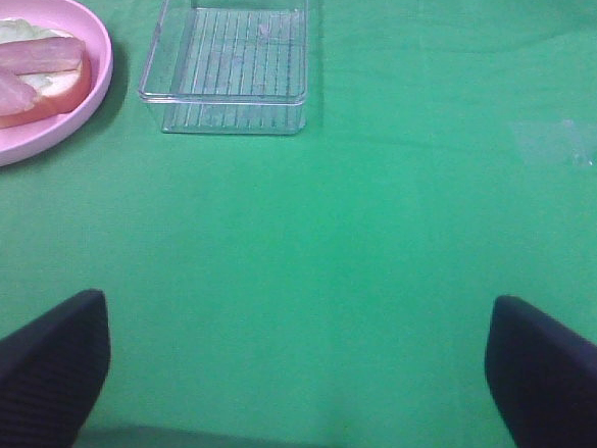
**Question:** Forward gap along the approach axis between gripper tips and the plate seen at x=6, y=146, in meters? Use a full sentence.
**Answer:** Only counting the approach direction, the plate seen at x=6, y=146 is forward of the fingertip plane by 0.275m.

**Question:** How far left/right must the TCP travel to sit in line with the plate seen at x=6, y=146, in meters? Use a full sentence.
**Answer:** The left/right gap between the gripper fingers and the plate seen at x=6, y=146 measures 0.214m to the left.

